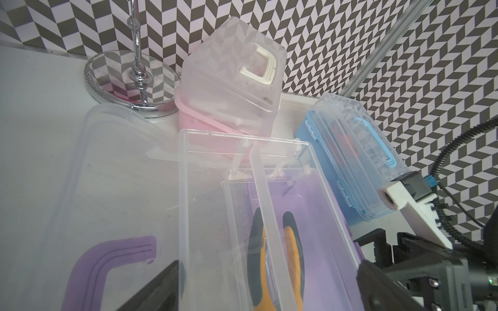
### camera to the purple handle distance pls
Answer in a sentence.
The purple handle sits about 19.9 centimeters away.

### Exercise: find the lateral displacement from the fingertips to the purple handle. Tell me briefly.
Roughly 17.0 centimeters to the left for the purple handle.

